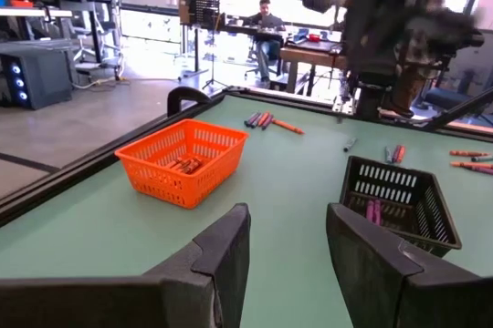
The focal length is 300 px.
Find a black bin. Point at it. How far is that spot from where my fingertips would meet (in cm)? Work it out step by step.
Where the fingertips would meet: pixel (288, 217), depth ≈ 11.0 cm
Black bin: pixel (405, 188), depth ≈ 40.6 cm
Forward = object depth − fingertip depth = 40.6 − 11.0 = 29.6 cm
Right of the fingertips ≈ 18.9 cm
Down from the fingertips ≈ 1.1 cm
Total distance = √(forward² + right² + down²) = √(29.6² + 18.9² + 1.1²) = 35.1 cm
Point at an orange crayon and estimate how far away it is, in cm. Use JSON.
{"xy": [277, 122], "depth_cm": 65.2}
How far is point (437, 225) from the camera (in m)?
0.316
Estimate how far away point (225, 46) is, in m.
3.555
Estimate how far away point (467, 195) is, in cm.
47.1
